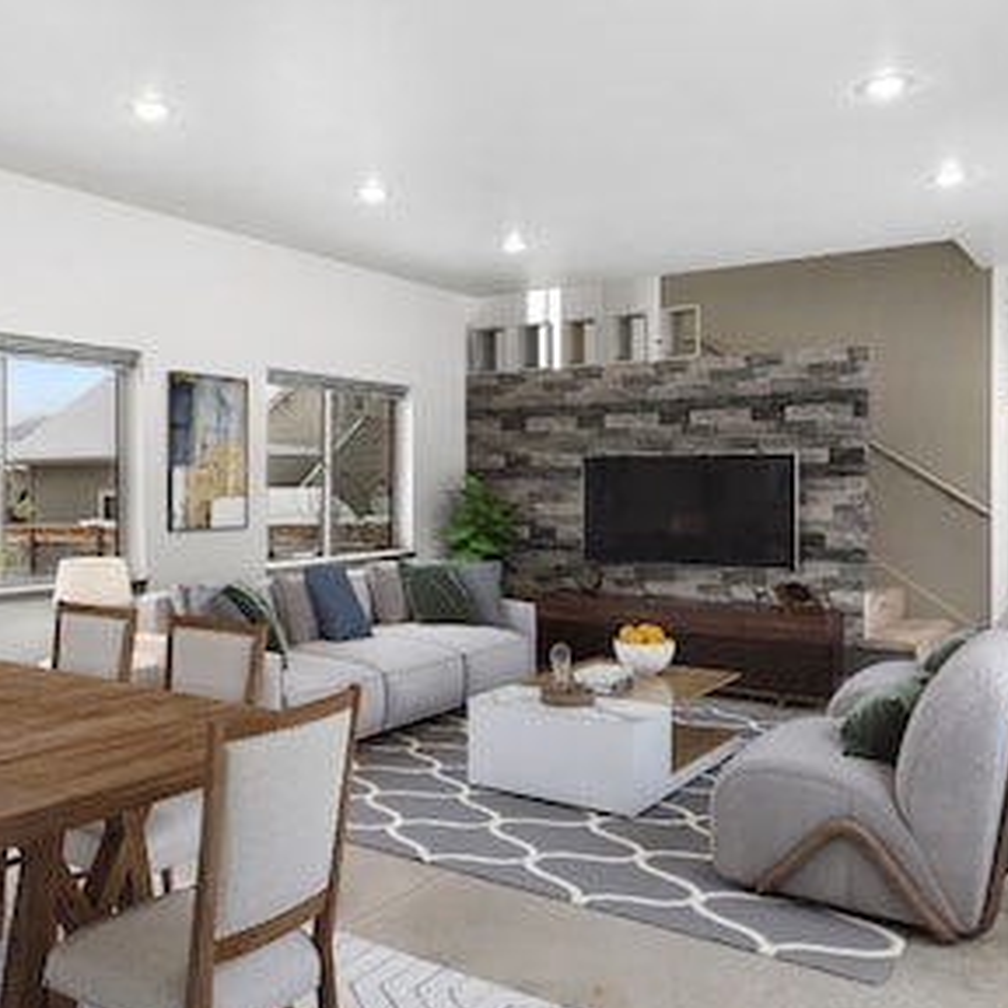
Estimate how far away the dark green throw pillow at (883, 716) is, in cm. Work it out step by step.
Edges: (913, 677), (878, 764)
True span: about 29.6 cm
Span in pixels = sqrt((913 - 878)^2 + (764 - 677)^2) = 94 px
Focal length: about 1090 px
Distance from the camera = focal length * true span / span in pixels = 1090 * 29.6 / 94 = 343.2 cm
